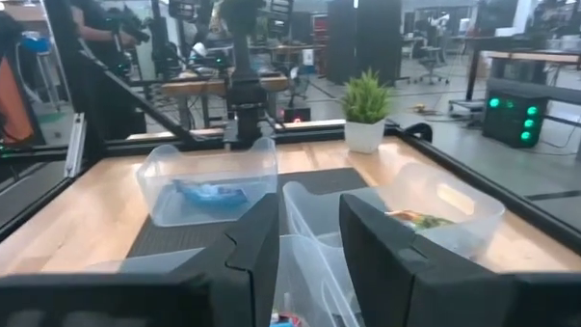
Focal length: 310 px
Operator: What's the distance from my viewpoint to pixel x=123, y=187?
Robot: about 56.7 cm
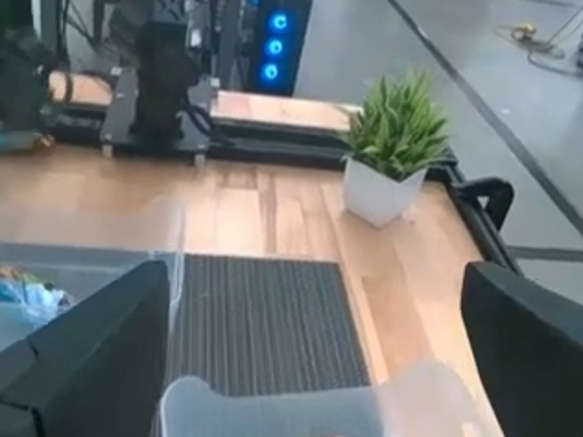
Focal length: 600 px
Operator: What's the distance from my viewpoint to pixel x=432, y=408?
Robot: about 41.8 cm
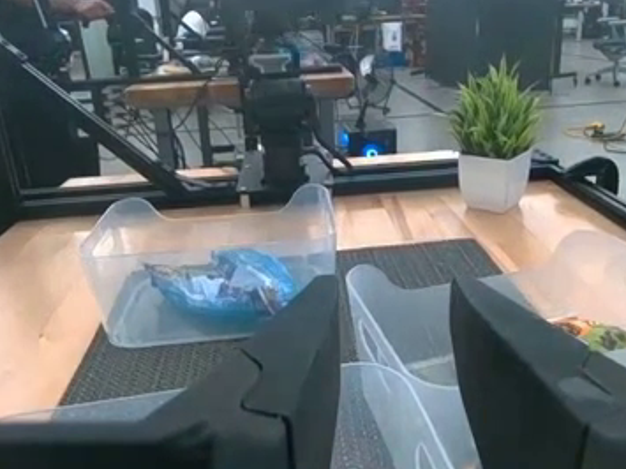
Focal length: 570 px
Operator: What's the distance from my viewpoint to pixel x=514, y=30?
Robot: about 498.1 cm
